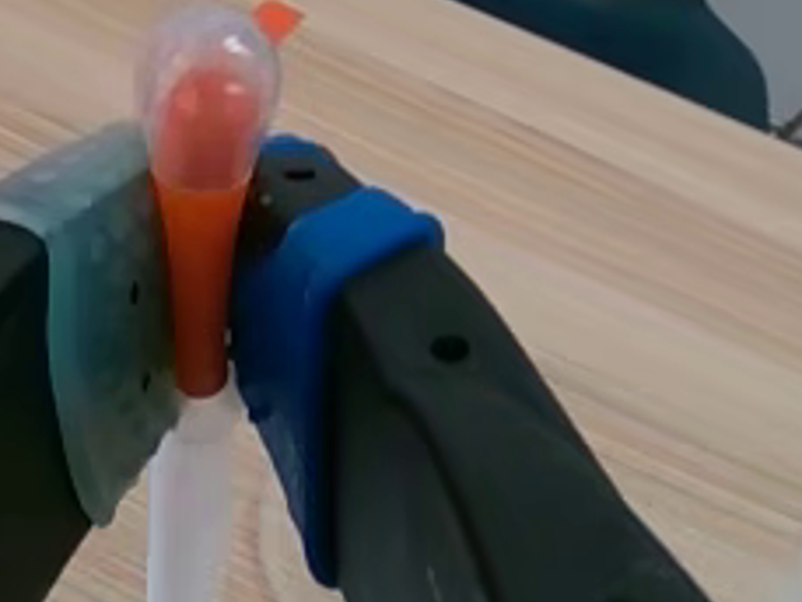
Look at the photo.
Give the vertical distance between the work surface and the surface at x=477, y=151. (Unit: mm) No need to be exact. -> 0
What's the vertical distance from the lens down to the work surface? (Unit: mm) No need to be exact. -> 336
